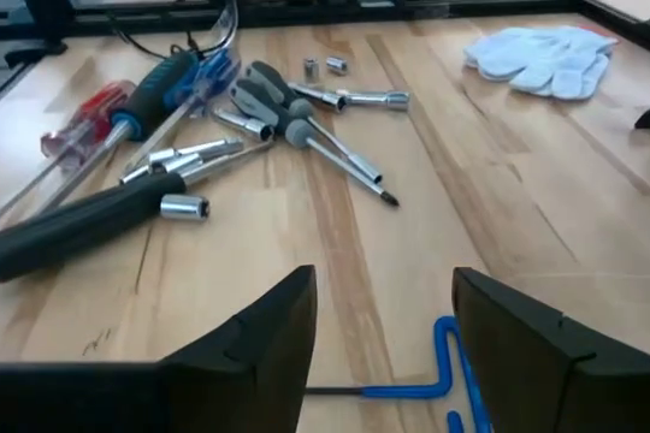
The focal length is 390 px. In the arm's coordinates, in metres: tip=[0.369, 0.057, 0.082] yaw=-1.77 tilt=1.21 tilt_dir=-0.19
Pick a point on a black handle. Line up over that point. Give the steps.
Black handle: at (36, 244)
Spot straight below the gripper: (378, 416)
Gap right in the picture ≈ -0.184 m
Gap up in the picture ≈ 0.079 m
Picture right, in the arm's axes = (cos(yaw), sin(yaw)) = (cos(-1.77), sin(-1.77)) = (-0.198, -0.980)
Picture up, in the arm's axes = (-sin(yaw), cos(yaw)) = (0.980, -0.198)
Move = gap right × picture right + gap up × picture up = -0.184 × (-0.198, -0.980) + 0.079 × (0.980, -0.198) = (0.114, 0.165) m
Goal = tip + move = (0.369, 0.057) + (0.114, 0.165) = (0.483, 0.222) m
Distance to move = √(0.114² + 0.165²) = 0.201 m
Already lined up (within 0.02 m)? 0.201 ≥ 0.02, so no
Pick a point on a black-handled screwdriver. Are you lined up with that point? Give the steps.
Black-handled screwdriver: at (253, 100)
Spot straight below the gripper: (378, 416)
Gap right in the picture ≈ -0.094 m
Gap up in the picture ≈ 0.244 m
Picture right, in the arm's axes = (cos(yaw), sin(yaw)) = (cos(-1.77), sin(-1.77)) = (-0.198, -0.980)
Picture up, in the arm's axes = (-sin(yaw), cos(yaw)) = (0.980, -0.198)
Move = gap right × picture right + gap up × picture up = -0.094 × (-0.198, -0.980) + 0.244 × (0.980, -0.198) = (0.258, 0.044) m
Goal = tip + move = (0.369, 0.057) + (0.258, 0.044) = (0.627, 0.101) m
Distance to move = √(0.258² + 0.044²) = 0.262 m
Lined up (within 0.02 m)? 0.262 ≥ 0.02, so no
